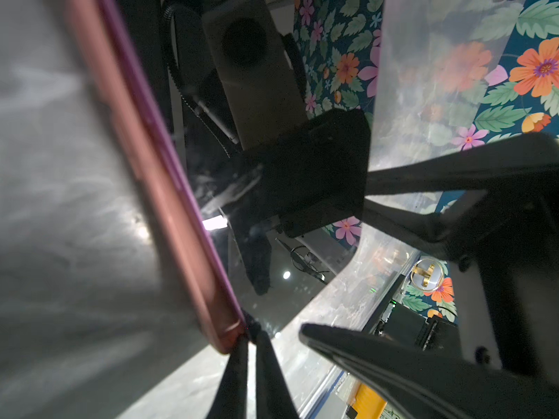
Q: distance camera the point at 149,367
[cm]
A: 7.1 centimeters
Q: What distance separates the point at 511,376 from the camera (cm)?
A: 7.1 centimeters
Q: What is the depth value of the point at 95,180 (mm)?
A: 42 millimeters
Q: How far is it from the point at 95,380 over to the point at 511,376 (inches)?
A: 4.5 inches
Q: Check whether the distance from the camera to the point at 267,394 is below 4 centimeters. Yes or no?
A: no
